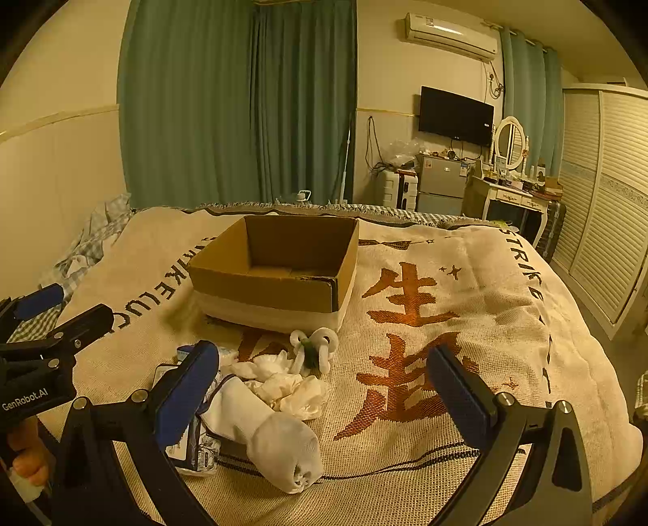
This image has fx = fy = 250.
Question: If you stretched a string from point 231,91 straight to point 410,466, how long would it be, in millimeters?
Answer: 2137

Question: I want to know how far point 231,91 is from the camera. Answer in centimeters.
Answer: 143.2

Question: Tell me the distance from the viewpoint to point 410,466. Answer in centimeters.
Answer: 14.5

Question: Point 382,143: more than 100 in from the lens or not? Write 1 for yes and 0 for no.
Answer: 0

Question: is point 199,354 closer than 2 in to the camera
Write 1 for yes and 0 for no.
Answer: 0

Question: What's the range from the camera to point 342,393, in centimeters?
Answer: 25.7

